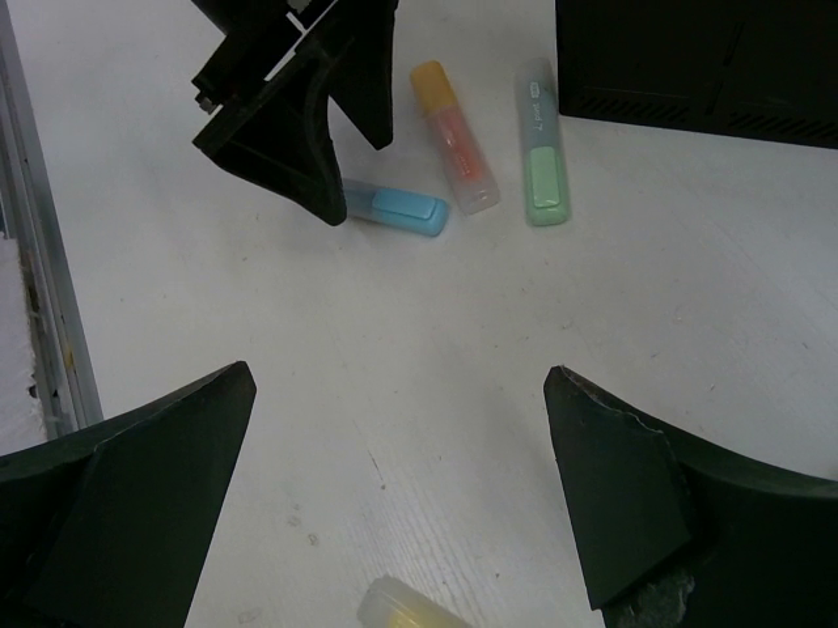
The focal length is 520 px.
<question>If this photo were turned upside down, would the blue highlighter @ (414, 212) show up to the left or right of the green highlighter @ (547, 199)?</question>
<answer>Right.</answer>
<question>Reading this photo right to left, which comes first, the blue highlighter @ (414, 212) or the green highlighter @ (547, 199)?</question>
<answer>The green highlighter.</answer>
